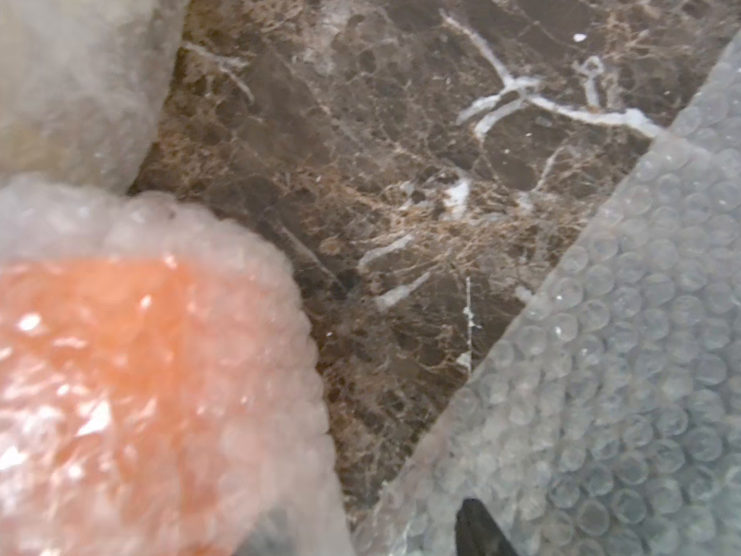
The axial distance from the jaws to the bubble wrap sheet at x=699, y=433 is 34mm.
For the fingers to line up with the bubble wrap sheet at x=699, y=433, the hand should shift 101mm to the right.
